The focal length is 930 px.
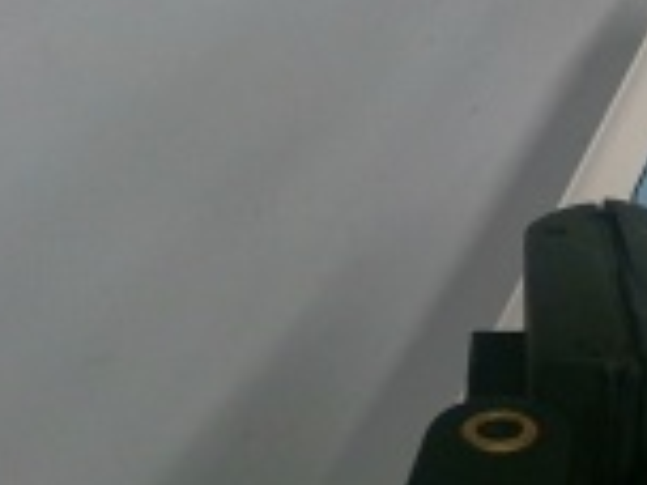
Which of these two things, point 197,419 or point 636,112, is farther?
point 197,419

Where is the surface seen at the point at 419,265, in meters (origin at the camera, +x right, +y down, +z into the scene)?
(0.018, 0.004, 0.174)

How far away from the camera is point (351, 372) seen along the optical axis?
169mm

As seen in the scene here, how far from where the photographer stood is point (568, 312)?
84 mm

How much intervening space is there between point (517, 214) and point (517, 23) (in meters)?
0.043

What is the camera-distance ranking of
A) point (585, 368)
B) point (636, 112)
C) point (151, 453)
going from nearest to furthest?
point (585, 368), point (636, 112), point (151, 453)

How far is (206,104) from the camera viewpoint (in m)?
0.191

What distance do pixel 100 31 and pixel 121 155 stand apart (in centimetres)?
2.9

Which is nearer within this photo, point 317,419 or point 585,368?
point 585,368

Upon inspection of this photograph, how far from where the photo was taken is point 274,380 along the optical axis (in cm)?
17.0

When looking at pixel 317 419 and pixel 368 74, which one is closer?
pixel 317 419

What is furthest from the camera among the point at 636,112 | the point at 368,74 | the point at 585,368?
the point at 368,74

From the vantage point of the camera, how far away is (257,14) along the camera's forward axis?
0.197m

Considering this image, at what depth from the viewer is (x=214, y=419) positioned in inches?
6.68

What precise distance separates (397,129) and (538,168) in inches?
1.14

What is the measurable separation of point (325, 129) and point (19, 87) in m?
0.061

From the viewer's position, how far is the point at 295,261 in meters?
0.178

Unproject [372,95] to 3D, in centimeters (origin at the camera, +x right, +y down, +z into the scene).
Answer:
(1.0, -3.0, 18.7)

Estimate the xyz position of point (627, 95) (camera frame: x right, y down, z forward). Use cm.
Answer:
(5.1, -2.5, 15.0)

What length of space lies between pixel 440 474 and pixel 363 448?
0.099 m

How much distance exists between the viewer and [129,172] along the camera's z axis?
0.188 meters

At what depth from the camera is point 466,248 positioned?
0.571 ft
